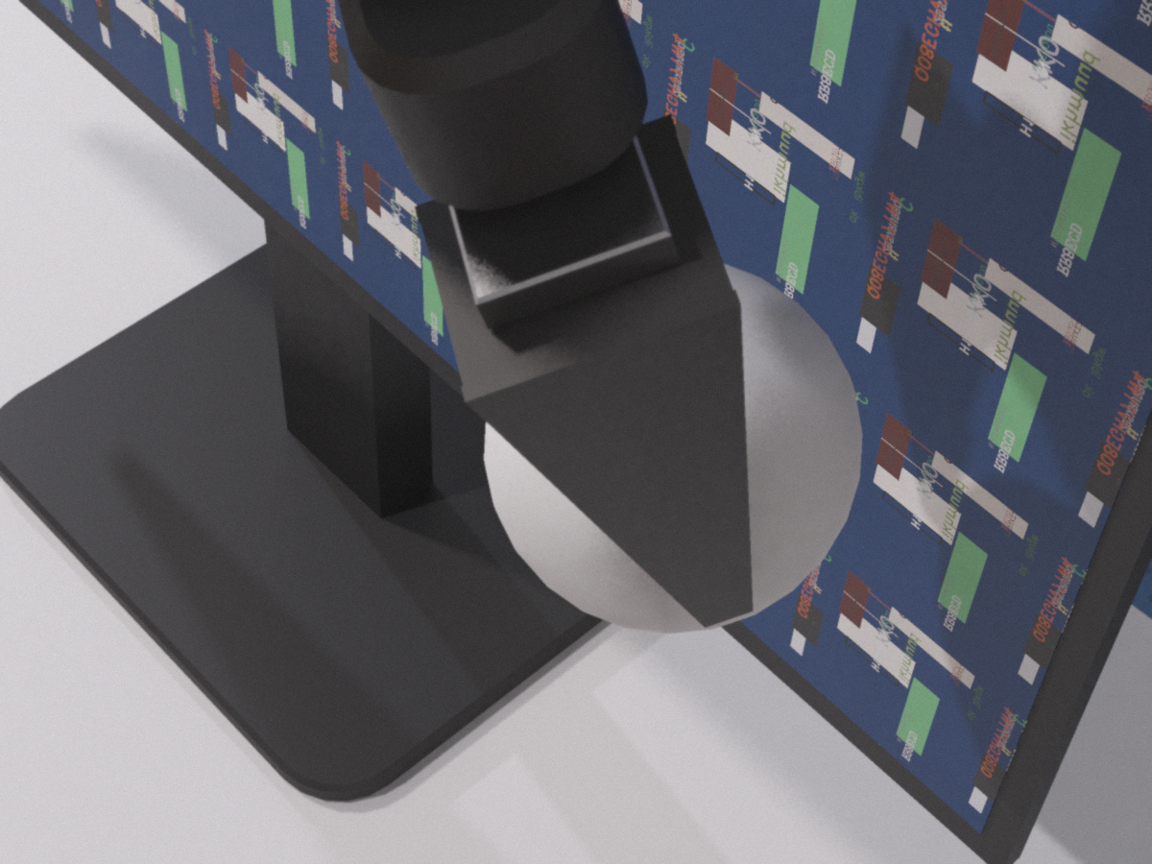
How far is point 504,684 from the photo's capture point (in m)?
0.74

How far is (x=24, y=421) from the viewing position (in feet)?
2.63

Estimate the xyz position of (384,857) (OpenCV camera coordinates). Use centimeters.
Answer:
(-6.4, 14.1, 71.0)

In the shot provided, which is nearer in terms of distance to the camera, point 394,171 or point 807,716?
point 394,171

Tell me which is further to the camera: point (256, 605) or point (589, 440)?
point (256, 605)

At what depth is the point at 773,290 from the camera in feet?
1.21

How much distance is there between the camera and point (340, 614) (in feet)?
2.48

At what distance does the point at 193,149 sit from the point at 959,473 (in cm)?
32.9

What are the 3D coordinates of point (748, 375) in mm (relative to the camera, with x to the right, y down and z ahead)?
(28, -9, 351)

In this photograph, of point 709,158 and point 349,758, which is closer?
point 709,158

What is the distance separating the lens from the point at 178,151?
2.977 feet

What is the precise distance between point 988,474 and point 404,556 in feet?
1.13

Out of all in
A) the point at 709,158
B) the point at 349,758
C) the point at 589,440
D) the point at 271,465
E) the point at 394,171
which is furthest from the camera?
the point at 271,465

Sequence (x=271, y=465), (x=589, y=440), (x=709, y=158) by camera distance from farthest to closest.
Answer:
(x=271, y=465)
(x=709, y=158)
(x=589, y=440)

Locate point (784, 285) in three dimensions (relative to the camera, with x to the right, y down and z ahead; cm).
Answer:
(4.7, -3.3, 48.5)

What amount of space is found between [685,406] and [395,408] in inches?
18.93

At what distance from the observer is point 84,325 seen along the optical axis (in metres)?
0.85

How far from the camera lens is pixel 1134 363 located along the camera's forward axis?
1.343ft

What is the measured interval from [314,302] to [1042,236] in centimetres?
35.8

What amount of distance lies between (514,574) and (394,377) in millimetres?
90

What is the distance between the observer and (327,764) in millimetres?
719

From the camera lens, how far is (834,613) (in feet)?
1.80

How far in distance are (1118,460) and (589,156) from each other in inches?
8.50
